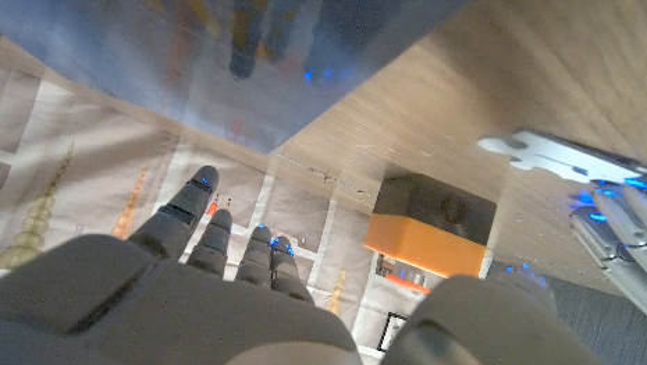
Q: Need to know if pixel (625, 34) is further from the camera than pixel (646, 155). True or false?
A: False.
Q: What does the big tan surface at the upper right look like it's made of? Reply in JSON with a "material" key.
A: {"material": "wood"}
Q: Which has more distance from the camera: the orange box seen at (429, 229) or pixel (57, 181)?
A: Pixel (57, 181).
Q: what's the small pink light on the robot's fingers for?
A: The lights on the fingers are blue, not pink.
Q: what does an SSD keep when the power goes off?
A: Its stored data.
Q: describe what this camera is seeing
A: A dark robot hand reaches in from the bottom of a tilted view, near a wooden surface with an orange and dark box on it, a pale tool-like piece at the right, and patterned fabric behind.
